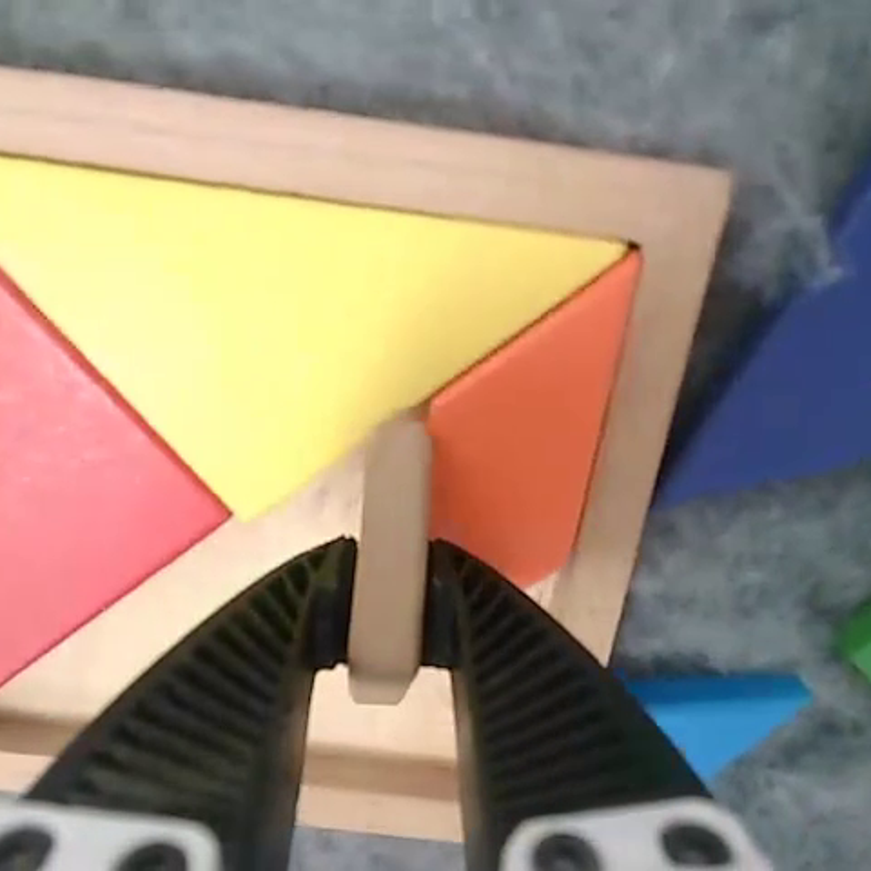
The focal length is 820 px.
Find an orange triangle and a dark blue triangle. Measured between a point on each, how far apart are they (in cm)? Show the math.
Orange triangle: pixel (525, 456), depth ≈ 12.4 cm
Dark blue triangle: pixel (851, 345), depth ≈ 11.6 cm
Gap in the image plane ≈ 4.7 cm
Depth gap = 12.4 − 11.6 = 0.8 cm
Total distance = √(gap in the image plane² + depth gap²) = √(4.7² + 0.8²) = 4.8 cm
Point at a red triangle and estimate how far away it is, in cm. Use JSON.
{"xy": [24, 434], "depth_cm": 12.6}
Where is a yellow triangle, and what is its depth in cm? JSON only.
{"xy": [262, 307], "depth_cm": 11.7}
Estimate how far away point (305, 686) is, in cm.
10.1
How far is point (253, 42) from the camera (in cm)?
11.4
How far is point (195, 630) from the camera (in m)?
0.101
